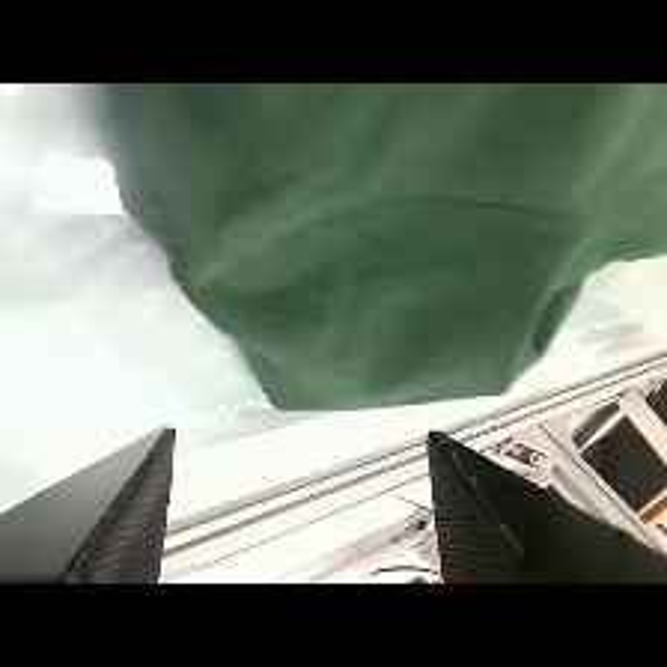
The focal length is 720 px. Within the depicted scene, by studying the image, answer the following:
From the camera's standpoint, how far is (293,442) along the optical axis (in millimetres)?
300

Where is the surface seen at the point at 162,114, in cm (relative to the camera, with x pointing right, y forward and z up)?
(-3.1, 14.8, 4.8)

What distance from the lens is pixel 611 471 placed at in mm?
639

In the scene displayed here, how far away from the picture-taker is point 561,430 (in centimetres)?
46.5

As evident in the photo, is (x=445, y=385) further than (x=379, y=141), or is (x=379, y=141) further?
(x=445, y=385)

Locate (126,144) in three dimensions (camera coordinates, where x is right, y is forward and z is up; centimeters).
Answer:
(-3.8, 14.9, 4.2)

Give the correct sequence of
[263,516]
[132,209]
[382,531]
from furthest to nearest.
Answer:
[382,531] → [263,516] → [132,209]

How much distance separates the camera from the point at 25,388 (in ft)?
0.60

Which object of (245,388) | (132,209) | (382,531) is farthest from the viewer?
(382,531)

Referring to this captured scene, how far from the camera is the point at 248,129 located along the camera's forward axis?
6.42 inches

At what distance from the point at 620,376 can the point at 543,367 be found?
0.15 m

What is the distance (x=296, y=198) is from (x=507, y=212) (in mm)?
103

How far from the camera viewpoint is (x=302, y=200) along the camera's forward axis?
0.621 ft

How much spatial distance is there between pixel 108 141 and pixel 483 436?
32.0cm

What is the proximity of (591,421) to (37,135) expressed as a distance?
0.54 metres

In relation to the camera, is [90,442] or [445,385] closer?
[90,442]

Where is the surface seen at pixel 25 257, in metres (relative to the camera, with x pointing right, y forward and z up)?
(-0.062, 0.155, 0.019)

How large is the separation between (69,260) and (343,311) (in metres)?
0.10

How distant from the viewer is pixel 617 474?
2.081 ft

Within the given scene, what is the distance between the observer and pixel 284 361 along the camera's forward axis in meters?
0.24

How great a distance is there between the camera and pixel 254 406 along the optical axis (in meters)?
0.26

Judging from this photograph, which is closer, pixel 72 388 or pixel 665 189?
pixel 72 388

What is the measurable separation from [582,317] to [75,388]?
0.29 meters
